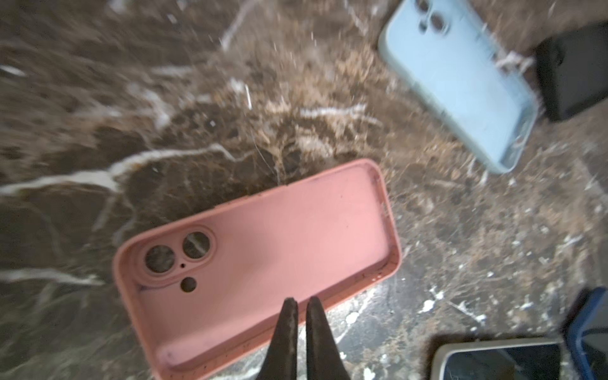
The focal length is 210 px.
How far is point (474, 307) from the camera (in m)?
0.172
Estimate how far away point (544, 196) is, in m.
0.200
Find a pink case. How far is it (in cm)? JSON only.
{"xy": [263, 250], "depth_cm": 12.5}
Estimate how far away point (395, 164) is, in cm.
15.3
